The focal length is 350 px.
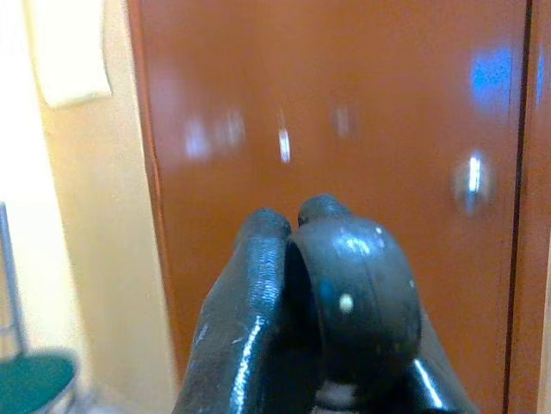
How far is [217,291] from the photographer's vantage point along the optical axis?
0.065 m

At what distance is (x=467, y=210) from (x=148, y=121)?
72.5 centimetres

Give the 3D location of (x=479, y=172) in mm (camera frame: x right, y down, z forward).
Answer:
(287, -41, 487)

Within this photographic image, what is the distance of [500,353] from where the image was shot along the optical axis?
52.3cm

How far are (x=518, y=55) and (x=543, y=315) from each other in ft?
1.151

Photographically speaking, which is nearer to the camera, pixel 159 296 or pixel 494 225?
pixel 494 225

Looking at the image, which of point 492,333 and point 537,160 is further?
point 492,333

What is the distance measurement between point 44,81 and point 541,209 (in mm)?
1380

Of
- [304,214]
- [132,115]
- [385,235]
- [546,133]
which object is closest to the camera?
[385,235]

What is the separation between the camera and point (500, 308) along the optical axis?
1.668 ft

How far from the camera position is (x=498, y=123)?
0.468 metres

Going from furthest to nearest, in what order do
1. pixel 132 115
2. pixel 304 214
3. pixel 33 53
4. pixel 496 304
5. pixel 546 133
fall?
pixel 33 53
pixel 132 115
pixel 496 304
pixel 546 133
pixel 304 214

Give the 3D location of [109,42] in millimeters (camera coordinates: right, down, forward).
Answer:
(-428, -413, 903)

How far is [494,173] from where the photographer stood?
18.83 inches

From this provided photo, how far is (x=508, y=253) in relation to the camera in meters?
0.487

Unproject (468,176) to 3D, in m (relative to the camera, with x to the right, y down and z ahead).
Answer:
(0.276, -0.037, 0.495)

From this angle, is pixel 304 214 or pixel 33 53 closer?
pixel 304 214

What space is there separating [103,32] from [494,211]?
974 mm

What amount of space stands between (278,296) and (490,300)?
56.7 cm

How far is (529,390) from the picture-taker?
20.28 inches

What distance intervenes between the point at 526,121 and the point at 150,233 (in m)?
0.851

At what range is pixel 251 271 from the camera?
0.063m

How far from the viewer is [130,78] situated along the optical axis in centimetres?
89.0
